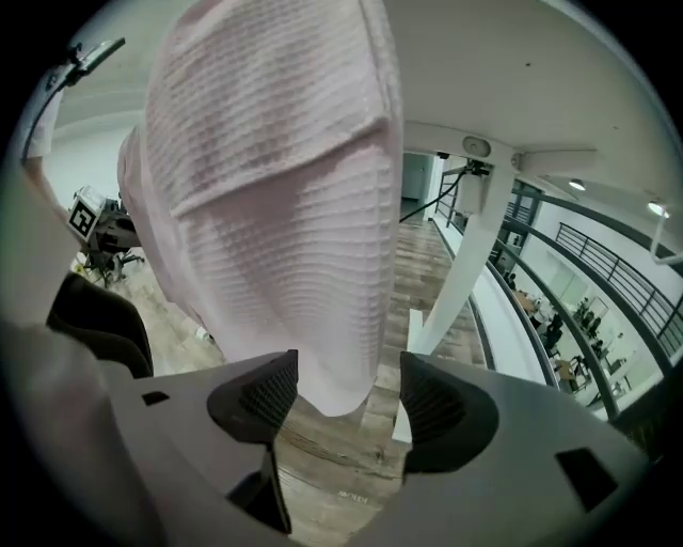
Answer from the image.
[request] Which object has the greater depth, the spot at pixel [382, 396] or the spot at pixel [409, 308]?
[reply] the spot at pixel [409, 308]
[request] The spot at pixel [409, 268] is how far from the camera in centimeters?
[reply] 126 cm
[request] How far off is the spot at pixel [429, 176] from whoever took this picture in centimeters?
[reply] 251 cm
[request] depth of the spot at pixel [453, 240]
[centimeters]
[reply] 168 cm
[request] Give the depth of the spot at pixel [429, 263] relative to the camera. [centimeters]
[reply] 134 cm
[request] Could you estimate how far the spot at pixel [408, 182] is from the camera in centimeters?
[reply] 491 cm
